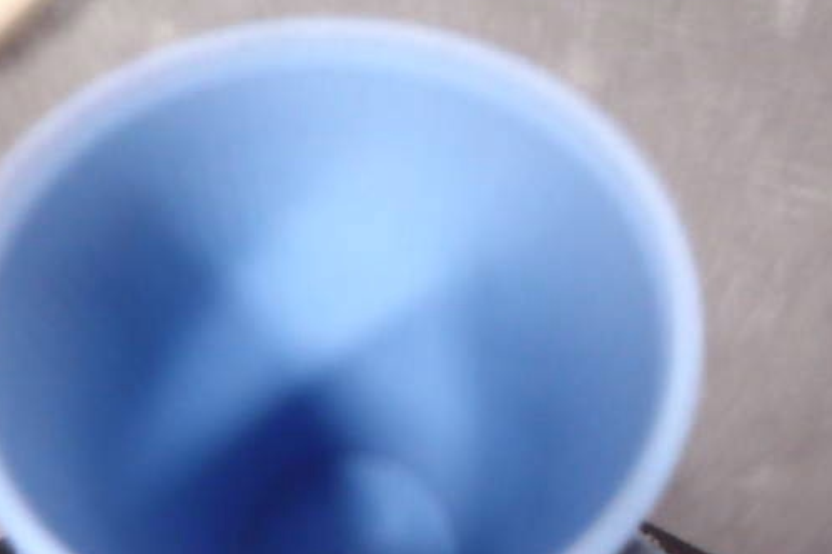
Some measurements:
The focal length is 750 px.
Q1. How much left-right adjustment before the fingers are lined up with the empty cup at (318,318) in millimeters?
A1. Left 5 mm.

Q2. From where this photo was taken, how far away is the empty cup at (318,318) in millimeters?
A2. ~139 mm.

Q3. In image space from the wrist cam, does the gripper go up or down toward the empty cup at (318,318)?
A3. Up.

